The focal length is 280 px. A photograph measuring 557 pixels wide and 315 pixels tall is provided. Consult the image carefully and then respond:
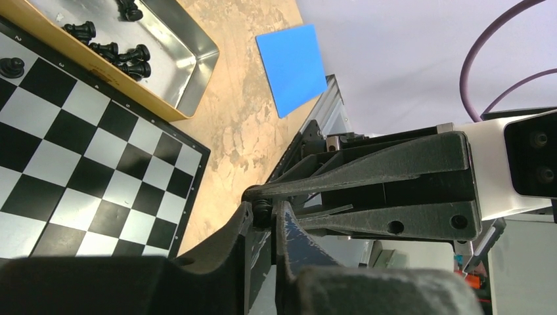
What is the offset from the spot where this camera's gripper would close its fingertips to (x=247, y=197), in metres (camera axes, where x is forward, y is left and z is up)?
(0.005, 0.011, 0.005)

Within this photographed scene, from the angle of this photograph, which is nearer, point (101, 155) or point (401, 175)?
point (401, 175)

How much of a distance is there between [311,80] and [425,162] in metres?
0.55

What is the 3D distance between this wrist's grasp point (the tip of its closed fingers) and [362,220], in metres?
0.05

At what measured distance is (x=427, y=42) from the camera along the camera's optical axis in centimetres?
64.6

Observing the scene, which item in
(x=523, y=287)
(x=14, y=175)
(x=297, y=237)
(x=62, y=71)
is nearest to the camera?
(x=297, y=237)

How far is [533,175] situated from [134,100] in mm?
342

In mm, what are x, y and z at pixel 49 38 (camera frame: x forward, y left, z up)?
(237, 198, 103)

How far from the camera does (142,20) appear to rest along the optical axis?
12.99 inches

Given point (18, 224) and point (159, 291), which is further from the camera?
point (18, 224)

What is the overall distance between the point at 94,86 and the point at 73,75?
0.02 meters

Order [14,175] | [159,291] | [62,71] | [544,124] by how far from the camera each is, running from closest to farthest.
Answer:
[159,291] < [544,124] < [14,175] < [62,71]

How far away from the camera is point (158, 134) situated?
0.33m

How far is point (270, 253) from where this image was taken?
50.7cm

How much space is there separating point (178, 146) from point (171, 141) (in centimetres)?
1.1

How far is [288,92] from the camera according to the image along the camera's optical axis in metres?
0.60

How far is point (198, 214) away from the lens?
15.39 inches

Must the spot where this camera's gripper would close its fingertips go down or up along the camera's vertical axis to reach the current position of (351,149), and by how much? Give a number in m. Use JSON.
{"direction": "up", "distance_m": 0.032}

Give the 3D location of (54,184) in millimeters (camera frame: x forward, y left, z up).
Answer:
(242, 198, -21)

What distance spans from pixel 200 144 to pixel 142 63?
118mm

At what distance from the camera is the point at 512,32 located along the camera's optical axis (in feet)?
1.88

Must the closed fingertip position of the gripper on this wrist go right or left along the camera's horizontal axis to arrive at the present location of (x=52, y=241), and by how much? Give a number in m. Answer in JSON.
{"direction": "left", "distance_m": 0.190}

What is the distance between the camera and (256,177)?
1.650ft

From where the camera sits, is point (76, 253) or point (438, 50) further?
point (438, 50)

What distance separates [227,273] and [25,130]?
0.850 ft

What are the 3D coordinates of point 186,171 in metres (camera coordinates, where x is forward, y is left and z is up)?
(0.358, 0.123, -0.014)

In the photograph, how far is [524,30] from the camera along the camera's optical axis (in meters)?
0.56
